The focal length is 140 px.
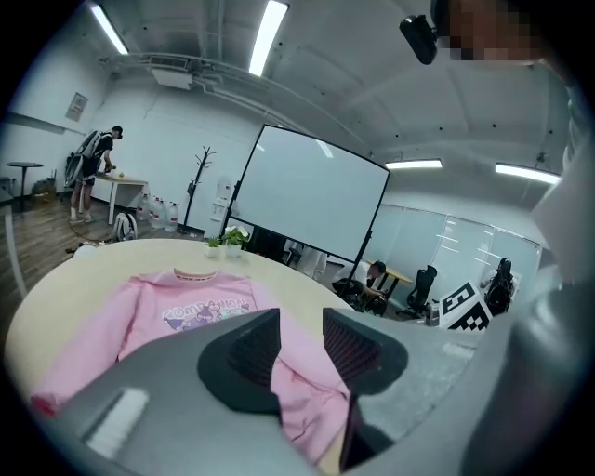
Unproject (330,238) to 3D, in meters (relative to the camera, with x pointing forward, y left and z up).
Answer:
(1.160, -0.261, 0.012)

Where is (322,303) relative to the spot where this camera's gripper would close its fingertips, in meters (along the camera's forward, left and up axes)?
(0.420, -0.083, -0.201)

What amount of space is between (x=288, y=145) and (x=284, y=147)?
42 mm

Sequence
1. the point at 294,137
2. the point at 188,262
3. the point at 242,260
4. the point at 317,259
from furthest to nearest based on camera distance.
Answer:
the point at 317,259
the point at 294,137
the point at 242,260
the point at 188,262

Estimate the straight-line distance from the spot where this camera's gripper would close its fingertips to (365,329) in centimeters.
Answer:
5.0

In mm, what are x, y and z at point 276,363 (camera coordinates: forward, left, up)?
(217, 44, -240)

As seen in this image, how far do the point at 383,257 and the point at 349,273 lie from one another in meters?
1.84

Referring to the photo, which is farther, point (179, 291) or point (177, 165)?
point (177, 165)

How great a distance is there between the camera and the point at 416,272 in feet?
8.35

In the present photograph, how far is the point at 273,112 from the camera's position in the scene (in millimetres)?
2056

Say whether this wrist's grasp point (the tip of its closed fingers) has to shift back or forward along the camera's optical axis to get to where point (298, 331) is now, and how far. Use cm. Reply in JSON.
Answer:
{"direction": "forward", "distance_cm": 20.8}

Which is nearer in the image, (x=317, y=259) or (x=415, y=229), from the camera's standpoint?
(x=317, y=259)

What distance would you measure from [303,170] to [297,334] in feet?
3.62

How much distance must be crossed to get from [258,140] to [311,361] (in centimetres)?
141.6

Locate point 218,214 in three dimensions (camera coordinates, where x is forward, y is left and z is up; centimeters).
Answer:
(251.4, 159.6, 50.4)

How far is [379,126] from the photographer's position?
245.0 cm

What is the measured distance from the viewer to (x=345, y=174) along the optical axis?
41.91 inches

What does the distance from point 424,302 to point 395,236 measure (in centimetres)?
171.1

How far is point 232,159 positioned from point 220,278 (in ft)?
9.53

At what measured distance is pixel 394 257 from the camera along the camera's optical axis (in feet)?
9.98

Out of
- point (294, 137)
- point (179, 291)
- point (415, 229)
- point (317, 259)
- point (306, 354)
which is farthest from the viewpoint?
point (415, 229)

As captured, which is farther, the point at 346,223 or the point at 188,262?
the point at 346,223

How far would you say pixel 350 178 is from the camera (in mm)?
1069

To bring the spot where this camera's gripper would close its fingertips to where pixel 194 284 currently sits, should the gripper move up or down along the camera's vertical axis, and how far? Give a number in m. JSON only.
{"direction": "down", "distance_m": 0.071}

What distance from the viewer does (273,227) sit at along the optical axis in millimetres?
1157

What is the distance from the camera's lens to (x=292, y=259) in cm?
166.0

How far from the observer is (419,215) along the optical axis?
2734 millimetres
